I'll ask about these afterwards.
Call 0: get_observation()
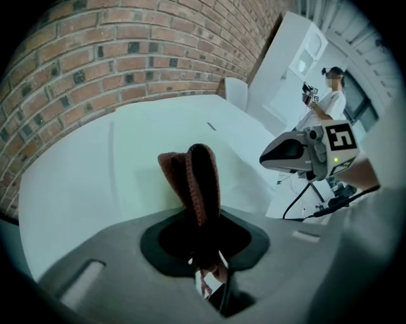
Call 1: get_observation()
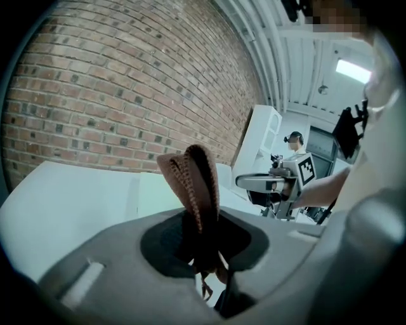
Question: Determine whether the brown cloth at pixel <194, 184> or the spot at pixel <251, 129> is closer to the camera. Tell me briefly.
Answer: Going with the brown cloth at pixel <194, 184>.

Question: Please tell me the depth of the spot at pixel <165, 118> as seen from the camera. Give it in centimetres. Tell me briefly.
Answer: Roughly 54.2 centimetres from the viewpoint.

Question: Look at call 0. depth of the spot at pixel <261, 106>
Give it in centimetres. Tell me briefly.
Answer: It's 88.2 centimetres away.

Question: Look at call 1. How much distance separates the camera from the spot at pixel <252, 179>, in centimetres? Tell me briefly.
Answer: 18.4 centimetres from the camera.

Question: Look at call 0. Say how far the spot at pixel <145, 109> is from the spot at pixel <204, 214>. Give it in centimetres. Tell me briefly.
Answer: Around 29.0 centimetres, point to point.

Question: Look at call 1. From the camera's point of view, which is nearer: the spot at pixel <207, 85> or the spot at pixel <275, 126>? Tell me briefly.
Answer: The spot at pixel <207, 85> is closest.

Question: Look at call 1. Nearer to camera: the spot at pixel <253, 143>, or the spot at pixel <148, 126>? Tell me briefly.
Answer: The spot at pixel <148, 126> is in front.

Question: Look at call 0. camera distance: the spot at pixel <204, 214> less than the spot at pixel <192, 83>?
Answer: Yes.

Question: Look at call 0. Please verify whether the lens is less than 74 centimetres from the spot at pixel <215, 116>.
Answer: Yes.

